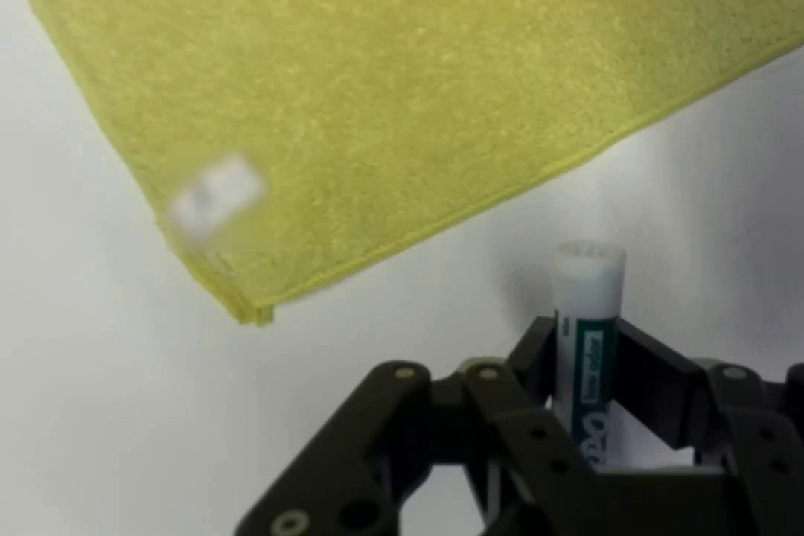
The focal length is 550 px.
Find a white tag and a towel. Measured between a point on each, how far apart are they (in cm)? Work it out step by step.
White tag: pixel (216, 198), depth ≈ 19.9 cm
Towel: pixel (372, 135), depth ≈ 19.6 cm
Offset in the image plane ≈ 6.2 cm
Depth offset = 19.9 - 19.6 = 0.3 cm
Distance = sqrt(offset in the image plane^2 + depth offset^2) = sqrt(6.2^2 + 0.3^2) = 6.2 cm
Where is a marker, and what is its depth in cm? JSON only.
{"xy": [587, 353], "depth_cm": 15.2}
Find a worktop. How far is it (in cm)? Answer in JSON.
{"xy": [745, 245], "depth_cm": 21.4}
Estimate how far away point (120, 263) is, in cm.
20.8
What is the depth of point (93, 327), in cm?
21.6
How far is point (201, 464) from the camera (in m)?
0.236
